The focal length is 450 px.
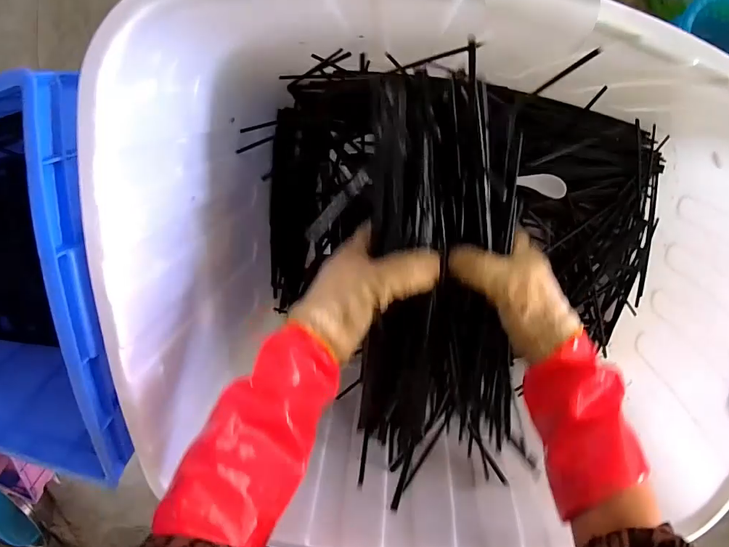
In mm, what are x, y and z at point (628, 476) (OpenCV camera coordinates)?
(216, 156, 287)

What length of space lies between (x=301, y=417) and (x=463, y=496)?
26.3cm

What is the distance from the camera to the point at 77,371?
31.9 centimetres

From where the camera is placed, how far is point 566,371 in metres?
0.347

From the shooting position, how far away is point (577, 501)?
30.6 centimetres

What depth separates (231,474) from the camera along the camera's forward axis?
0.969 feet

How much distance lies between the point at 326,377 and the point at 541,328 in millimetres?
195

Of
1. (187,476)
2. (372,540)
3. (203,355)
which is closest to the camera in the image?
(187,476)

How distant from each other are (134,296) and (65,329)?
6.7 cm

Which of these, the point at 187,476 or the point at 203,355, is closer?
the point at 187,476

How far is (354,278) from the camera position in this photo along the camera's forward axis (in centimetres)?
38.1

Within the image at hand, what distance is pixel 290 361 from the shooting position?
1.188 ft

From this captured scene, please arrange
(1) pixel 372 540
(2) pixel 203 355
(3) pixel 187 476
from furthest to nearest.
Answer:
(2) pixel 203 355 → (1) pixel 372 540 → (3) pixel 187 476

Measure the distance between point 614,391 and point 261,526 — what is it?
0.315m

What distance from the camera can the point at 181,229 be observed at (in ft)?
1.354

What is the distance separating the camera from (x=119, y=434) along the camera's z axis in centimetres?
38.6

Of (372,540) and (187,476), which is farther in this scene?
(372,540)

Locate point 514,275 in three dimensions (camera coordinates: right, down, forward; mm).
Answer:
(131, 0, 377)

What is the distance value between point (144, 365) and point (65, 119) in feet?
0.732

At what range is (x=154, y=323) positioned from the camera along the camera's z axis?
0.375 m

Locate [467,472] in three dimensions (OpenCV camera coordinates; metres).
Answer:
(0.132, 0.248, 0.515)

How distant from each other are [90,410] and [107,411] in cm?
2.8
